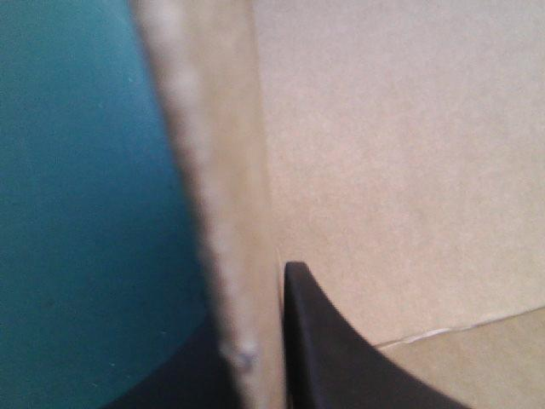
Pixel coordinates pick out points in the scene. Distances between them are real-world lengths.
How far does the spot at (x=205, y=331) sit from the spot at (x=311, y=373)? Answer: 24 mm
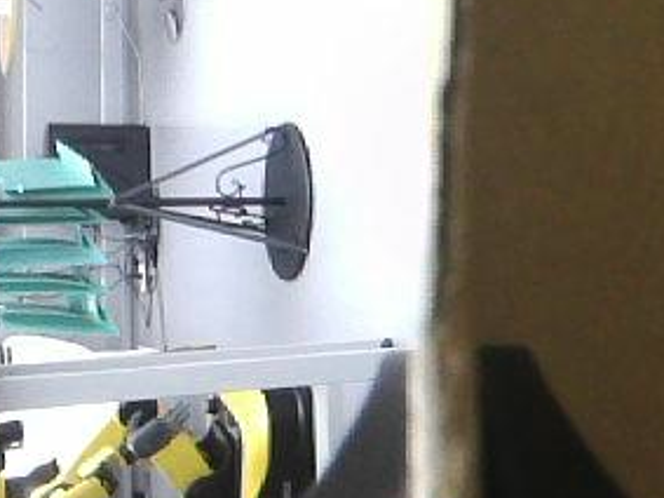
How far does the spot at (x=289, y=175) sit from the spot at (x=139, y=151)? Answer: 1470 mm
